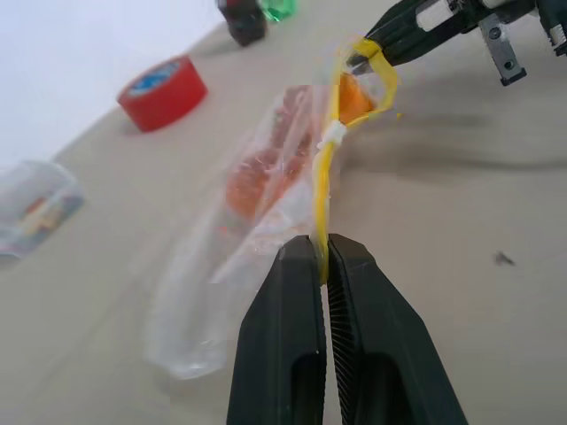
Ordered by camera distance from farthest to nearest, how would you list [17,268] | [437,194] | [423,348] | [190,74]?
[190,74], [17,268], [437,194], [423,348]

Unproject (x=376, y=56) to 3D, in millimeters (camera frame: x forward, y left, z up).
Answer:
(209, -56, 96)

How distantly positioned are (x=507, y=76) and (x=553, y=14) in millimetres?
34

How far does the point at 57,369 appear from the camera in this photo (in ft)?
0.72

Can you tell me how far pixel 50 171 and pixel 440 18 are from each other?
1.294 feet

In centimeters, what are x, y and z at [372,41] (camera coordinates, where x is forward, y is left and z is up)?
(20.7, -5.3, 10.4)

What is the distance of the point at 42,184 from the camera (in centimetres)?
41.1

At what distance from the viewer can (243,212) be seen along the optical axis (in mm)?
202

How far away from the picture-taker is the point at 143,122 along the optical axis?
442 millimetres

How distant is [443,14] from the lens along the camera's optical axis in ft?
0.64

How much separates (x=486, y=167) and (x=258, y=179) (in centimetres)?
12.9

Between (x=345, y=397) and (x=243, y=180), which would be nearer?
(x=345, y=397)

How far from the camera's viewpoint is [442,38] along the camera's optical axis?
0.20 meters

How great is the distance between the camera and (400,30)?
20.0 centimetres

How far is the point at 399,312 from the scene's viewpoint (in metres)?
0.07

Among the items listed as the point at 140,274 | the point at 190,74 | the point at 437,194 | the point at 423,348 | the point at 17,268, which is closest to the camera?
the point at 423,348

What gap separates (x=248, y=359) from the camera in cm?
6.0

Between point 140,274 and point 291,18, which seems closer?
point 140,274

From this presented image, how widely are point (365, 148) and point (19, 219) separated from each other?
0.39 metres

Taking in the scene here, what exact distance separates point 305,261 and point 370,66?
174 millimetres

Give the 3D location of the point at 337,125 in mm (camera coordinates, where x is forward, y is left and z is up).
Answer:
(125, -19, 32)

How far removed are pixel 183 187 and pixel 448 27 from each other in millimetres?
232

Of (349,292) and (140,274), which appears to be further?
(140,274)
